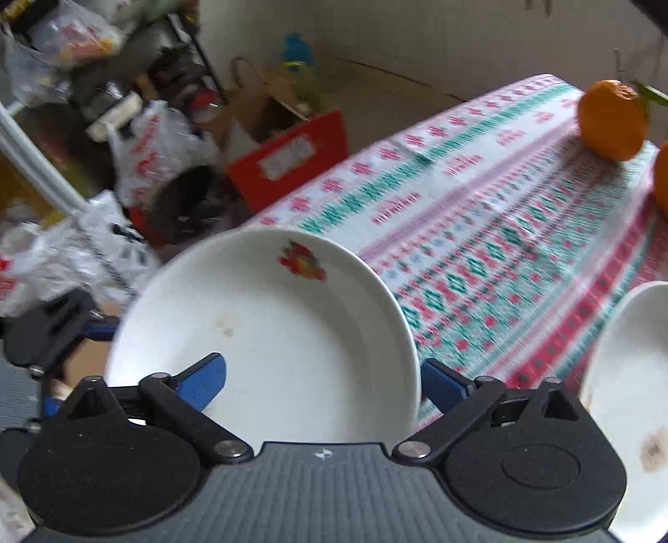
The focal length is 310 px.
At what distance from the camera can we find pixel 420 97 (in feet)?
3.835

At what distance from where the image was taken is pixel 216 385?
0.396 ft

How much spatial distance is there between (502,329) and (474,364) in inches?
1.07

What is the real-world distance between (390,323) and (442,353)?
4.2 centimetres

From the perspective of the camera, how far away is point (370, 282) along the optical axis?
0.152 meters

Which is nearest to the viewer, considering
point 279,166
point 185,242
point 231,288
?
point 231,288

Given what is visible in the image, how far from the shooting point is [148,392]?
0.248 ft

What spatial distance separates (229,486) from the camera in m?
0.046

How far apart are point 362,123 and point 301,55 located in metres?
0.506

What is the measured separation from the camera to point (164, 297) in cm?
18.7

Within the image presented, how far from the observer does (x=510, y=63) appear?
672 millimetres

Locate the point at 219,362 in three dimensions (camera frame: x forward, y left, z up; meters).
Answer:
(0.124, 0.044, -0.032)

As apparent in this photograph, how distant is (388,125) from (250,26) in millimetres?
901

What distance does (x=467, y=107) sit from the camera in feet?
0.833

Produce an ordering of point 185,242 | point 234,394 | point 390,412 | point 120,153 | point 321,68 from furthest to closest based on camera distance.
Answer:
point 321,68
point 120,153
point 185,242
point 234,394
point 390,412

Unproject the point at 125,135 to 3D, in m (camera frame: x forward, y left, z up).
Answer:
(0.910, 0.759, 0.580)

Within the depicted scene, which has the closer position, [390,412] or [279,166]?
[390,412]

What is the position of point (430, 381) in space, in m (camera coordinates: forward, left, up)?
(0.119, -0.044, -0.039)

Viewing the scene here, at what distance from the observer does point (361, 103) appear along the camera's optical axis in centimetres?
128.2

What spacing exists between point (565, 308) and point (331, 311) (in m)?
0.146

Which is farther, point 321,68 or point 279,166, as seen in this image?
point 321,68

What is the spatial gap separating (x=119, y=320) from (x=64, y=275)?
0.612 meters

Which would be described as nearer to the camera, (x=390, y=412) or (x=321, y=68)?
(x=390, y=412)
